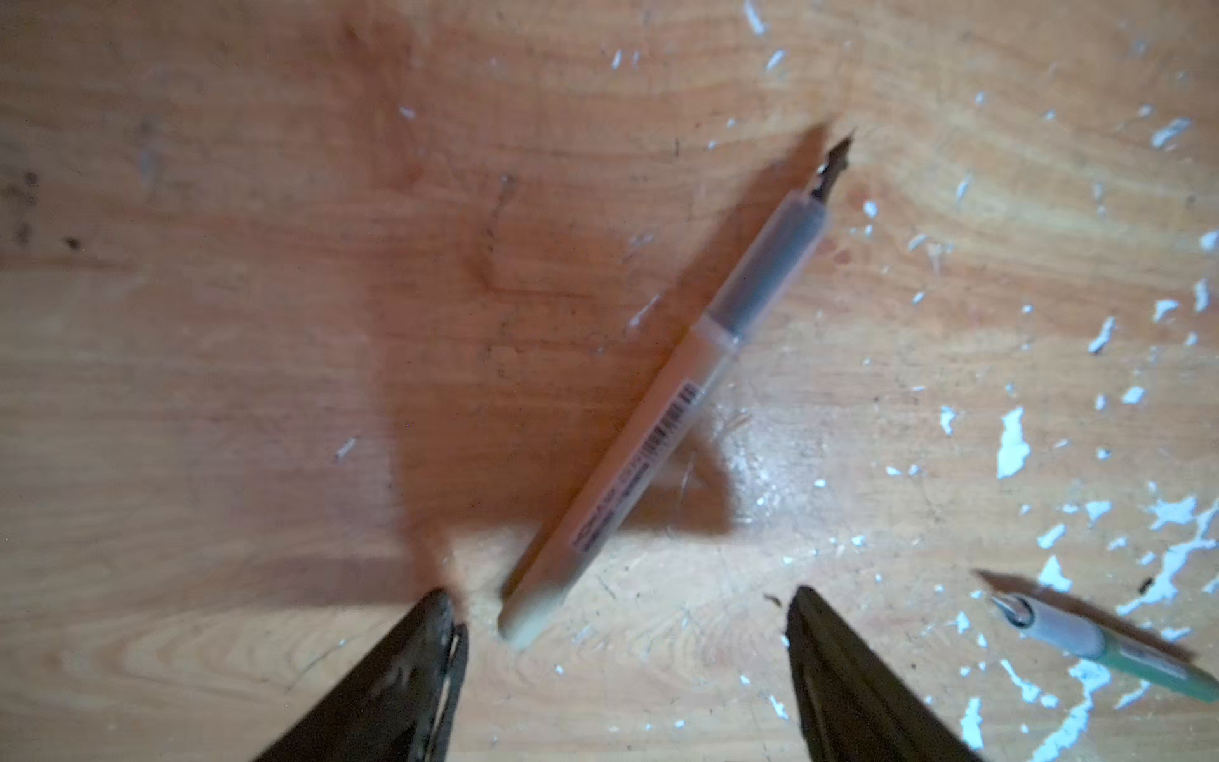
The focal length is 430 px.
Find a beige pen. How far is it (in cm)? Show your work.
Pixel: (633, 435)
Opposite edges: (506, 640), (846, 154)
Size in pixels = √((846 - 506)² + (640 - 154)²) = 593 px
True size ≈ 12.9 cm
Depth = focal length · true size / size in pixels = 430 · 12.9 / 593 = 9.4 cm
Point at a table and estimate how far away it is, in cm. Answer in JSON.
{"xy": [197, 331], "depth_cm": 7.8}
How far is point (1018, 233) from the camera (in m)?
0.10
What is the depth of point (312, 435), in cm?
8.7
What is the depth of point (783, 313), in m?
0.10
